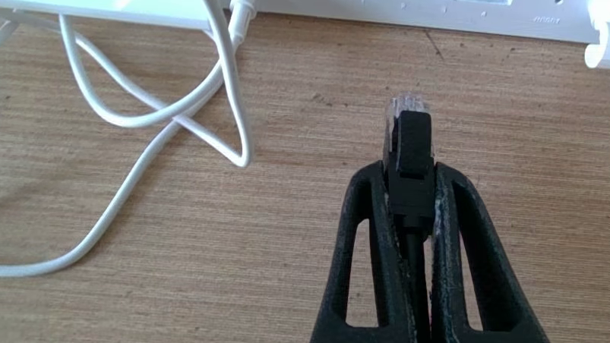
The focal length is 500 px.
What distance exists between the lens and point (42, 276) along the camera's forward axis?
0.157 m

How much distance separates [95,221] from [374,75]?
4.14 inches

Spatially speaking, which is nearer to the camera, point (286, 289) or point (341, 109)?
point (286, 289)

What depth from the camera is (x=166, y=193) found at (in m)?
0.165

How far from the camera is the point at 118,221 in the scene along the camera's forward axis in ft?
0.533

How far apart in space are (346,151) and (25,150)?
0.350ft

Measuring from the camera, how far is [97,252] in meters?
0.159

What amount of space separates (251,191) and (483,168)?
3.05 inches

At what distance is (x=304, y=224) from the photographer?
0.157 m

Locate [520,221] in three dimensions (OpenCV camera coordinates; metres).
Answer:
(0.070, 0.016, 0.151)

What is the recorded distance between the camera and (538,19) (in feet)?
0.562

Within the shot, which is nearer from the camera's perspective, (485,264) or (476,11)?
(485,264)

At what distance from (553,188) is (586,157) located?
0.059 ft

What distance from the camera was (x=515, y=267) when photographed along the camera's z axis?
145mm

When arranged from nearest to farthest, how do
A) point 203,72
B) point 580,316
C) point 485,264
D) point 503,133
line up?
point 485,264 < point 580,316 < point 503,133 < point 203,72

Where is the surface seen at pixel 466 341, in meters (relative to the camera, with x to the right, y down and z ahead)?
(0.026, 0.027, 0.076)

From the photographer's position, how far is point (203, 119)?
17.6 cm

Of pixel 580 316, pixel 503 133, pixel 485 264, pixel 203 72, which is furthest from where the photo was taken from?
pixel 203 72

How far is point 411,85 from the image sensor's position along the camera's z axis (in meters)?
0.176

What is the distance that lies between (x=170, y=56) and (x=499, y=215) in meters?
0.129

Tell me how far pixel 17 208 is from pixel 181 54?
7.5 cm

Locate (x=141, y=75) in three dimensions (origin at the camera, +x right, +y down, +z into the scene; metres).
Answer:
(-0.057, -0.034, 0.186)

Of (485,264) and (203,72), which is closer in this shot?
(485,264)
